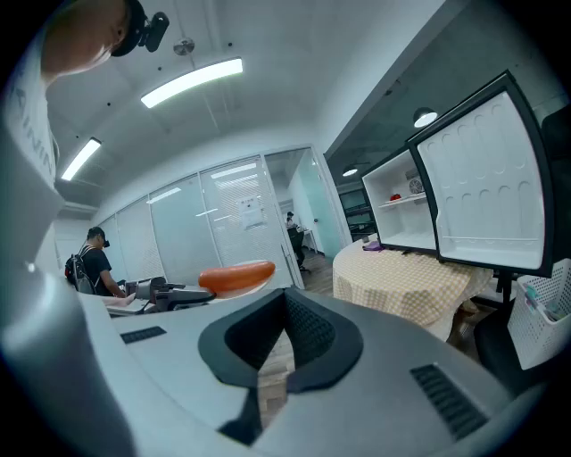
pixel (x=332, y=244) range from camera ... 8.1 feet
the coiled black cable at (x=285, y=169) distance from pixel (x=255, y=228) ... Not in frame
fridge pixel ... (x=396, y=201)
